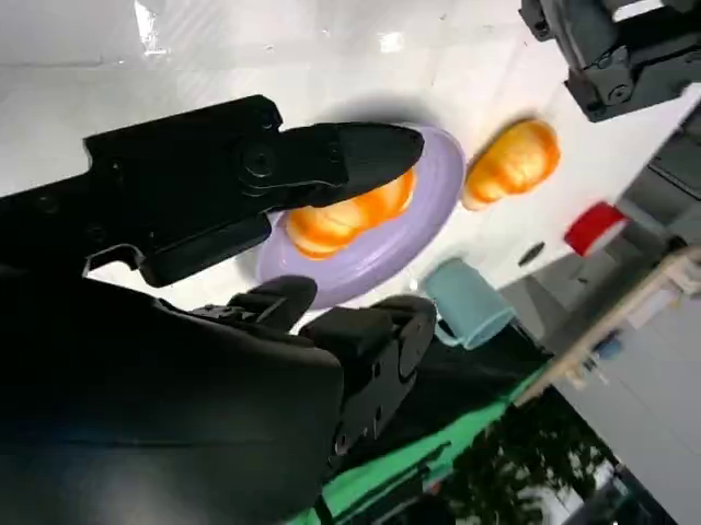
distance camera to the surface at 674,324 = 1.68m.
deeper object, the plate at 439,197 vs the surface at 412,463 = The surface at 412,463.
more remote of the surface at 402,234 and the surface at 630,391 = The surface at 630,391.
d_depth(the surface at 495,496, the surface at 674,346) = 1.98m.
